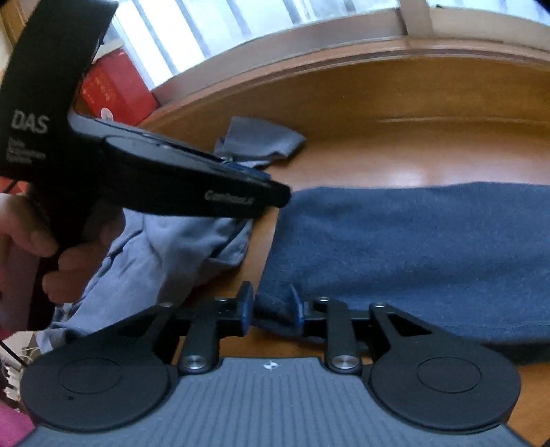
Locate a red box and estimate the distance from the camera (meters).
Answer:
[113, 89], 0.401 meters

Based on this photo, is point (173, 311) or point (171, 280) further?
point (171, 280)

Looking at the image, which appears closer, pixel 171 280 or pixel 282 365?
pixel 282 365

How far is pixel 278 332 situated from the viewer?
152 millimetres

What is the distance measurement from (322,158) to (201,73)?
320mm

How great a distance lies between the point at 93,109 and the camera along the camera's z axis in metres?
0.433

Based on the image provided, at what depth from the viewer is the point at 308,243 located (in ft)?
0.606

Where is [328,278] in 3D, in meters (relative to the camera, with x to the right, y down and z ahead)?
(0.039, 0.036, 0.163)

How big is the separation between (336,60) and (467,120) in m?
0.197

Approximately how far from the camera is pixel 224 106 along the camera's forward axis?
352 millimetres

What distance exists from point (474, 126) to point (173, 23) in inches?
23.87

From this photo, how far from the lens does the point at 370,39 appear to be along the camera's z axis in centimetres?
29.0

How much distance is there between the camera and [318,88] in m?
0.297

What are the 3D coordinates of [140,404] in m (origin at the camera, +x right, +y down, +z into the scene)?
(-0.028, 0.039, 0.038)

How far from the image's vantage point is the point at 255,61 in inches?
14.79

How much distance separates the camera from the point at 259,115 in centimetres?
35.1

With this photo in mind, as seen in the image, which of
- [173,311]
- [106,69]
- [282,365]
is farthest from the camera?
[106,69]

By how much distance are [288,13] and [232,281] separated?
447mm
